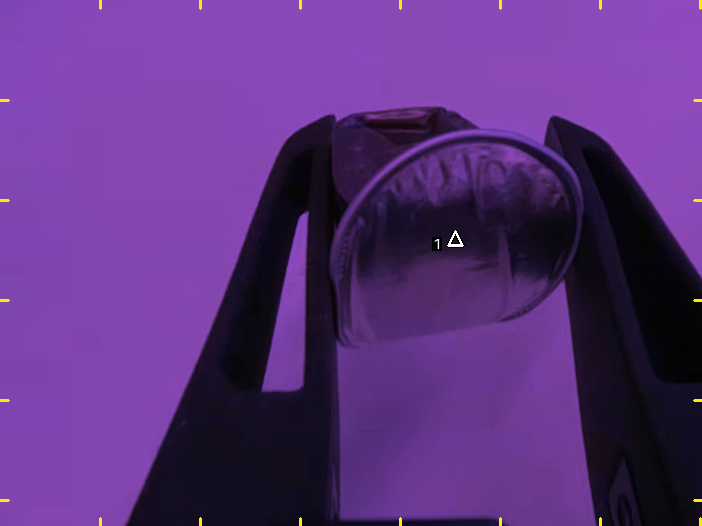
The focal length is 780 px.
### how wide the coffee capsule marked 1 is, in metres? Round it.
Approximately 0.03 m.

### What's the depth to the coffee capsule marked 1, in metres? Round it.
0.10 m from the camera.

